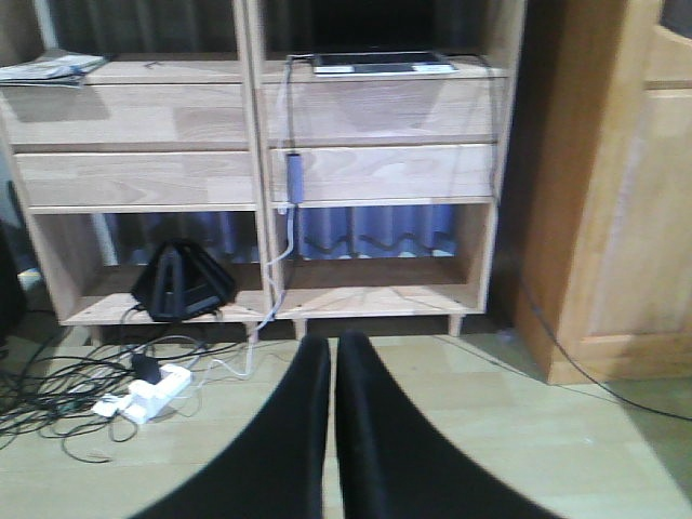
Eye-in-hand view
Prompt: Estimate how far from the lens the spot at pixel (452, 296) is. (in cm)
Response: 155.7

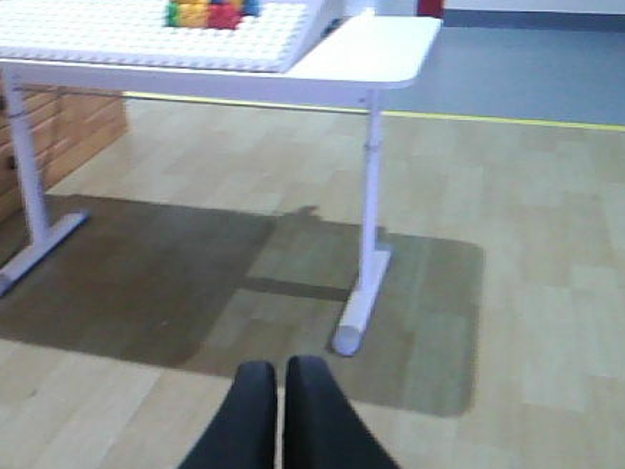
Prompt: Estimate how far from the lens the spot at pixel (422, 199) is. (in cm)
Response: 236.3

